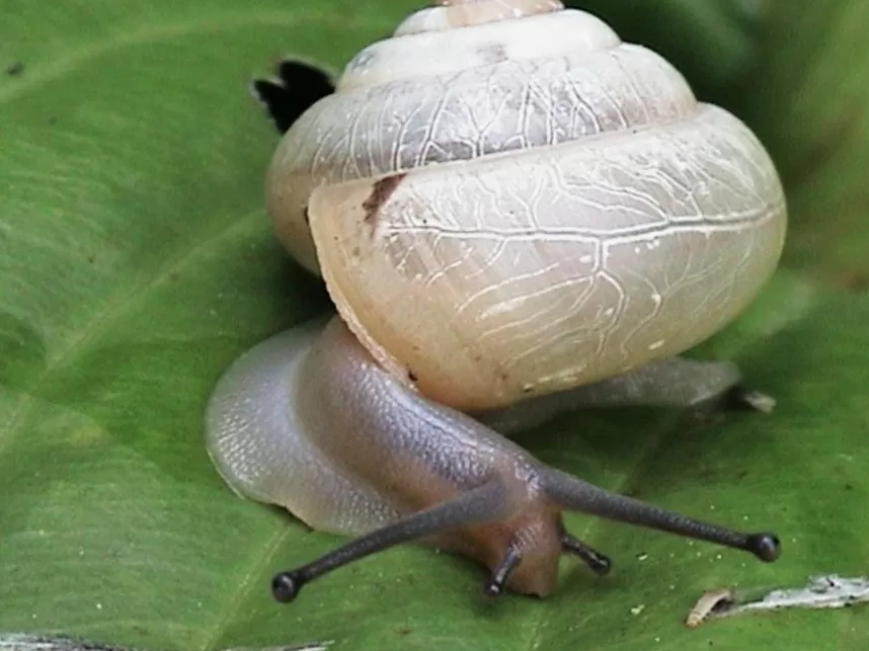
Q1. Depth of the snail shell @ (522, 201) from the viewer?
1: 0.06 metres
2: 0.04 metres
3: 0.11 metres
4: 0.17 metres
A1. 1

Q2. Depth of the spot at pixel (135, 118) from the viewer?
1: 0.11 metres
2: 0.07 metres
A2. 2

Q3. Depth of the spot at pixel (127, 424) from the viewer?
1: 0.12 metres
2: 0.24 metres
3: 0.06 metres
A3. 3

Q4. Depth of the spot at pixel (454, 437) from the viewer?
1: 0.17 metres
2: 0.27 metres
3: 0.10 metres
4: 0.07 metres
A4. 4

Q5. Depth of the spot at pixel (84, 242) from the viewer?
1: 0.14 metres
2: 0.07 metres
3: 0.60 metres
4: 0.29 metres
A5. 2

